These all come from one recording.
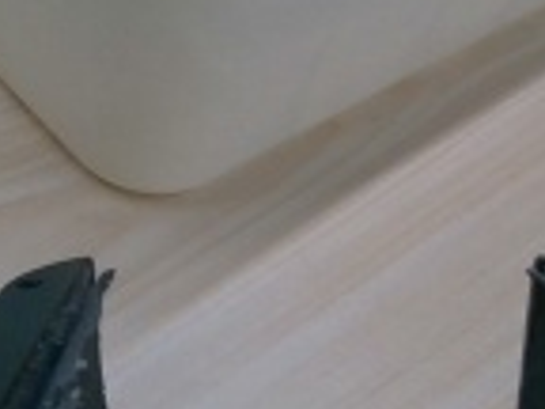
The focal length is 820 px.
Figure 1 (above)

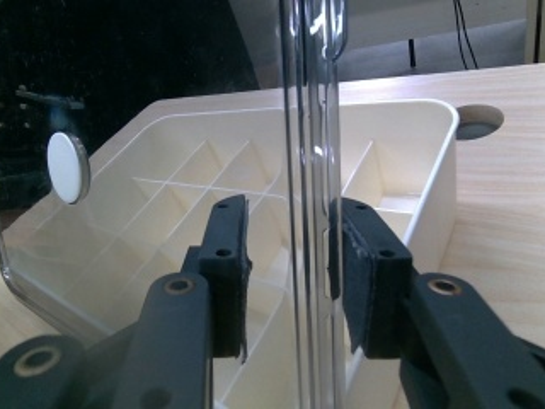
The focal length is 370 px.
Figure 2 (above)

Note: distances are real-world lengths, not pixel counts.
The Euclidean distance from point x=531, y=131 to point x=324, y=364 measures 28 cm.
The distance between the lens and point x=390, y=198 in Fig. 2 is 28 cm.
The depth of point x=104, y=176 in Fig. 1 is 22 cm.
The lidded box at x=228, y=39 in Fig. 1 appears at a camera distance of 18 cm.
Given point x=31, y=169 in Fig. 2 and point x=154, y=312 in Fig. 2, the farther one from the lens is point x=31, y=169 in Fig. 2.
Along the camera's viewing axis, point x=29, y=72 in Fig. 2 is 21 cm out.
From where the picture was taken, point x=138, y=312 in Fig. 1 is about 20 cm away.
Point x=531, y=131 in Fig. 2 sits 28 cm from the camera.
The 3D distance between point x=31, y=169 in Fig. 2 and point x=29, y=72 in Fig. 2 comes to 6 cm.
